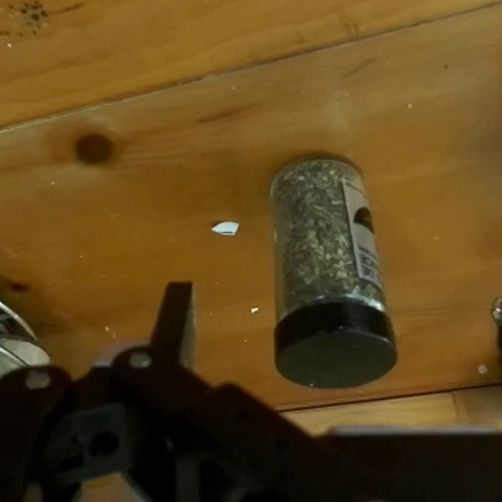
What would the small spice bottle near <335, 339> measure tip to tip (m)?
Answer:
0.10 m
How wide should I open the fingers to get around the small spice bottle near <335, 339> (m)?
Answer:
0.04 m
